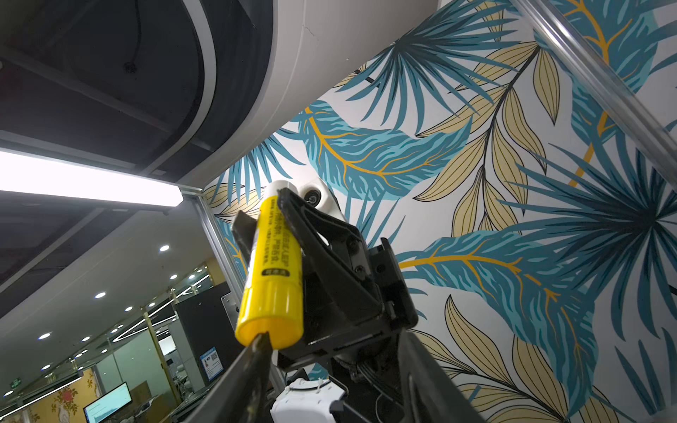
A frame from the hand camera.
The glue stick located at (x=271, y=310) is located 3.0 cm from the end effector's fingertips.
